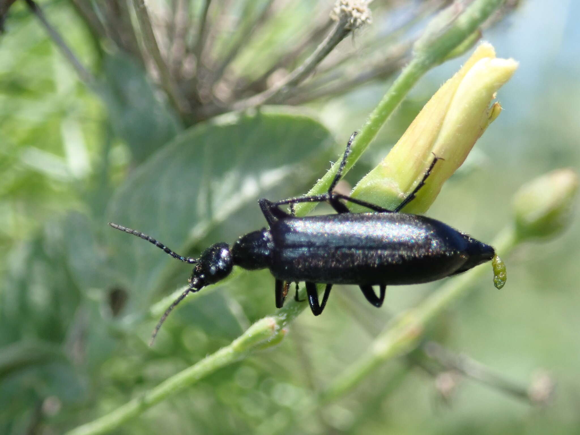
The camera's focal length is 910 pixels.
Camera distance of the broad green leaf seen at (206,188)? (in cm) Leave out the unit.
4.2
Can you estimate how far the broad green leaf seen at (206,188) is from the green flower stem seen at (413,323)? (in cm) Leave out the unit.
1.3
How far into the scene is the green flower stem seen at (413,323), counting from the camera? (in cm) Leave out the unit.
4.6
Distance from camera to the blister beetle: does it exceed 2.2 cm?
Yep
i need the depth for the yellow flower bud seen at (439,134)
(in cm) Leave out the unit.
3.5
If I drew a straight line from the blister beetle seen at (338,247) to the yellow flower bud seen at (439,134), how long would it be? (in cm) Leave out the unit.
1.0
